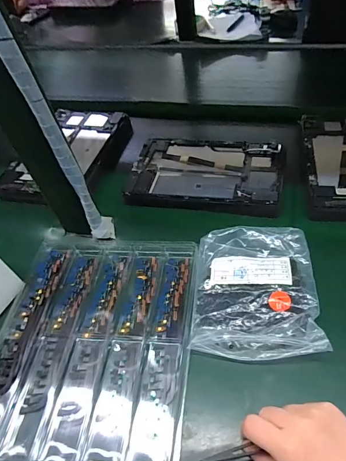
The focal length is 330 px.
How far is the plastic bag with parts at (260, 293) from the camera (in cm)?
38.6
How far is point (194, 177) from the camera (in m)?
0.511
